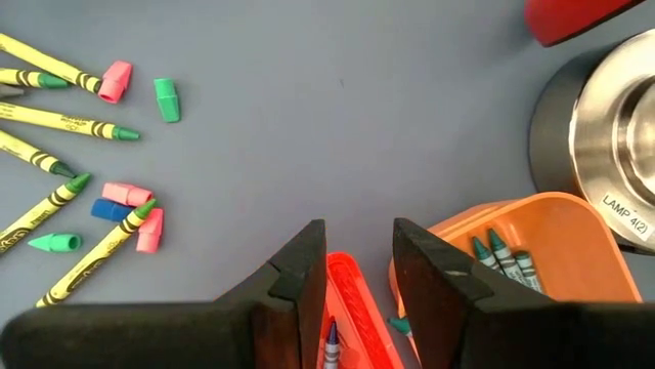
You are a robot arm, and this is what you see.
[request] Please determine how far apart the surface at [98, 93] and the surface at [553, 193] are.
1. 1.443 meters
2. 0.435 meters
3. 0.792 meters
4. 0.238 meters
[reply] 4
[request] Please report the distance between the lens and the purple crayon at [331, 346].
1. 0.091 meters
2. 0.021 meters
3. 0.192 meters
4. 0.043 meters
[reply] 3
[request] what is distance of the surface at [210, 37] to the camera
1. 0.374 meters
2. 0.198 meters
[reply] 2
[request] What's the straight distance from the surface at [339, 22] over to the purple crayon at [331, 346]?
1. 0.193 meters
2. 0.110 meters
3. 0.341 meters
[reply] 1
[request] How far are the surface at [50, 78] and the surface at [219, 75] from each other?
1. 0.093 meters
2. 0.172 meters
[reply] 1
